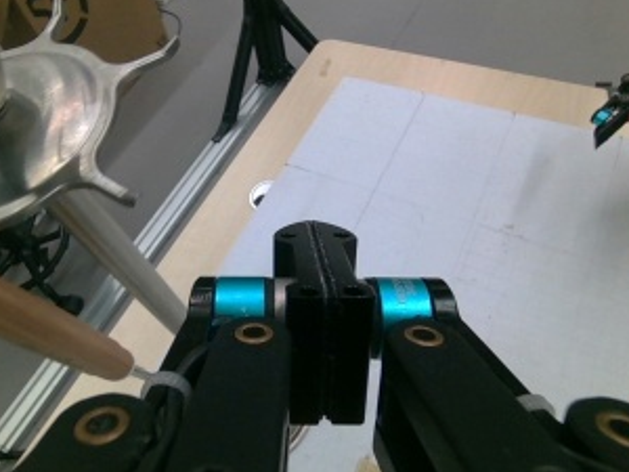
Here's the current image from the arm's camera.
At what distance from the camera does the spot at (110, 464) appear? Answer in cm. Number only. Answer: 4.7
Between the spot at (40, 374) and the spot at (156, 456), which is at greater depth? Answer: spot at (40, 374)
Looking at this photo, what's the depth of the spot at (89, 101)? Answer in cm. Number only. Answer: 14.6
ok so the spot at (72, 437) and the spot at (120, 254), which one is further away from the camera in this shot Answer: spot at (120, 254)
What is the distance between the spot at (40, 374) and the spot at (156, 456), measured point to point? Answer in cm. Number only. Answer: 134.8
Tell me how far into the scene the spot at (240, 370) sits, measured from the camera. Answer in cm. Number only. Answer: 6.2
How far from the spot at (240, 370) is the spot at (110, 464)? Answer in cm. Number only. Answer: 2.0
